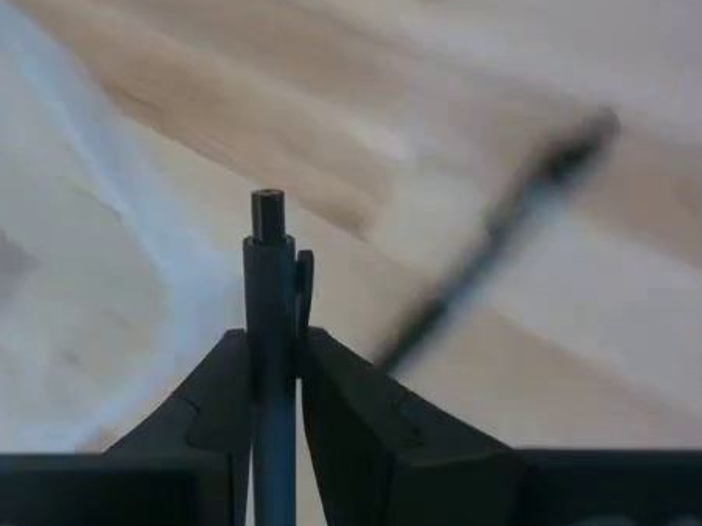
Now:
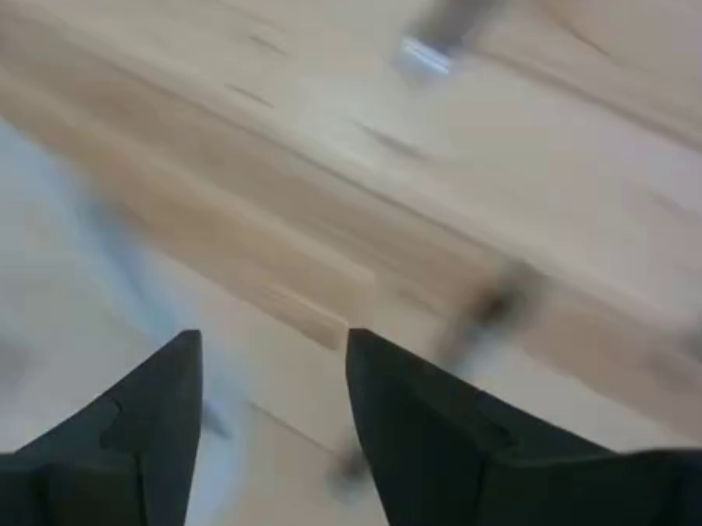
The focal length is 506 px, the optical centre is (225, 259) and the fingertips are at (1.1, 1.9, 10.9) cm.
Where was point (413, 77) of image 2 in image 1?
out of view
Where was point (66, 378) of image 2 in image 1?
[61, 286]
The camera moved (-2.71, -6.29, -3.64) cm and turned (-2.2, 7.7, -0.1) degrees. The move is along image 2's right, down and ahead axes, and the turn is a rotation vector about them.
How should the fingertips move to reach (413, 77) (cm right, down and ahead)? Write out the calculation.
Same point in image 1: out of view, so can't triangulate
Depth by eye ≈ 24.3 cm
Right of the camera = (x − centre x) × depth ÷ focal length = (413 − 225) × 24.3 ÷ 506 = 9.0 cm
Down from the camera = (y − centre y) × depth ÷ focal length = (77 − 259) × 24.3 ÷ 506 = -8.7 cm
Offset = (right, down, depth) − fingertips = (9.0, -8.7, 24.3) − (1.1, 1.9, 10.9) = (7.9, -10.6, 13.4) cm
Between the fingers? no
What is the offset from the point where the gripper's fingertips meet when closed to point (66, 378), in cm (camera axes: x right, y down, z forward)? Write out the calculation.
Same point in image 1: (61, 286)
Lens distortion: small
Corrected for the turn = (61, 286) rotated by (2.2, -7.7, 0.1) degrees = (-18, 267)
Shift in y = 267 − 378 = -111 px
Pixels from centre = 267 − 259 = 8 px
Depth = (focal length × move down − pixels from centre × move ahead) ÷ shift = (506 × (-6.29) − 8 × (-3.64)) ÷ (-111) = (-3182.74 − (-29.12)) ÷ (-111) = -3153.62 ÷ (-111) = 28.4 cm
Right of the camera = (x − centre x) × depth ÷ focal length = (66 − 225) × 28.4 ÷ 506 = -8.9 cm
Down from the camera = (y − centre y) × depth ÷ focal length = (378 − 259) × 28.4 ÷ 506 = 6.7 cm
Offset = (right, down, depth) − fingertips = (-8.9, 6.7, 28.4) − (1.1, 1.9, 10.9) = (-10.0, 4.8, 17.5) cm
Between the fingers? no
